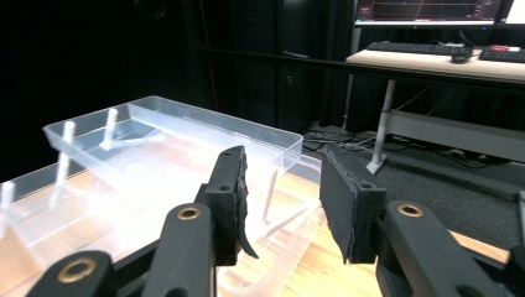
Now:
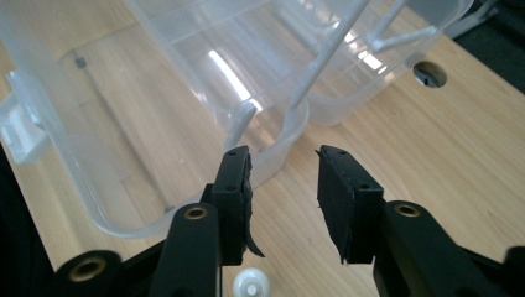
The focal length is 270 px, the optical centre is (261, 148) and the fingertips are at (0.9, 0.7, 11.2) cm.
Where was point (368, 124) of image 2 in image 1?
[306, 293]
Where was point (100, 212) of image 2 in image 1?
out of view
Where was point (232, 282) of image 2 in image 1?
out of view
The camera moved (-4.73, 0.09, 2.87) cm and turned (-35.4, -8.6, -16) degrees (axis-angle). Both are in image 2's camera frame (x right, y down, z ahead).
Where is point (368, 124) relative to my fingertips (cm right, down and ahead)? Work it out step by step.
In image 1: (306, 293)
Lens distortion: small
Corrected for the turn = (306, 293) rotated by (35.4, 8.6, 16) degrees = (325, 128)
Shift in x = 325 − 368 = -43 px
Pixels from centre = 325 − 261 = 64 px
Depth = (focal length × move right − pixels from centre × move ahead) / shift = (270 × (-4.73) − 64 × 2.87) / (-43) = (-1277.1 − 183.68) / (-43) = -1460.78 / (-43) = 34.0 cm
Right of the camera = (x − centre x) × depth / focal length = (368 − 261) × 34.0 / 270 = 13.5 cm
Down from the camera = (y − centre y) × depth / focal length = (124 − 148) × 34.0 / 270 = -3.0 cm
Offset = (right, down, depth) − fingertips = (13.5, -3.0, 34.0) − (0.9, 0.7, 11.2) = (12.6, -3.7, 22.8) cm
Would the fingertips close on that exact spot? no
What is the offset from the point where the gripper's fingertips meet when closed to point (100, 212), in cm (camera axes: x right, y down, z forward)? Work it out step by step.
In image 1: out of view, so can't triangulate
Depth ≈ 19.3 cm
Right of the camera = (x − centre x) × depth / focal length = (100 − 261) × 19.3 / 270 = -11.5 cm
Down from the camera = (y − centre y) × depth / focal length = (212 − 148) × 19.3 / 270 = 4.6 cm
Offset = (right, down, depth) − fingertips = (-11.5, 4.6, 19.3) − (0.9, 0.7, 11.2) = (-12.4, 3.9, 8.1) cm
Would the fingertips close on that exact spot? no
